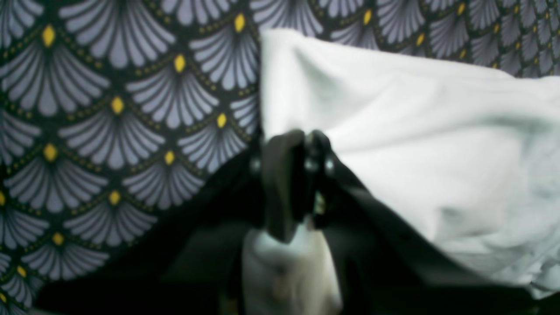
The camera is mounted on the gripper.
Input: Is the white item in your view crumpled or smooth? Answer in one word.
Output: Crumpled
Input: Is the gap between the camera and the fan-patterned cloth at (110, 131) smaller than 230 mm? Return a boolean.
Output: true
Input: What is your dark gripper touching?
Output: A white cloth
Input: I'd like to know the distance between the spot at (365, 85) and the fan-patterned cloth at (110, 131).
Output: 124 mm
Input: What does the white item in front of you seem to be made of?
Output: It seems to be made of soft fabric.
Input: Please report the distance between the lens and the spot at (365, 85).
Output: 127 mm
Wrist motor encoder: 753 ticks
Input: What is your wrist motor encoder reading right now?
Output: 753 ticks
